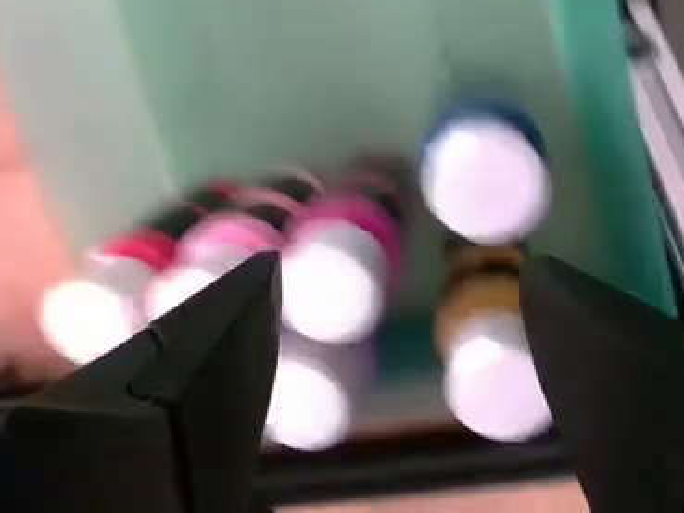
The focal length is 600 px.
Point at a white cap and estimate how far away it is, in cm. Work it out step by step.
Pixel: (482, 173)
Endpoints: (437, 134), (533, 230)
Apparent span = √((533 − 437)² + (230 − 134)²) = 136 px
Actual span ≈ 3.2 cm
Depth = focal length × actual span / apparent span = 600 × 3.2 / 136 = 14.1 cm
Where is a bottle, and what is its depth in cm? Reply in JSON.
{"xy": [91, 308], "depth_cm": 17.1}
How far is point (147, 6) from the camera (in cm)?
24.5
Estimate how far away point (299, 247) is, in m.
0.160
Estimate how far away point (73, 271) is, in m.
0.287
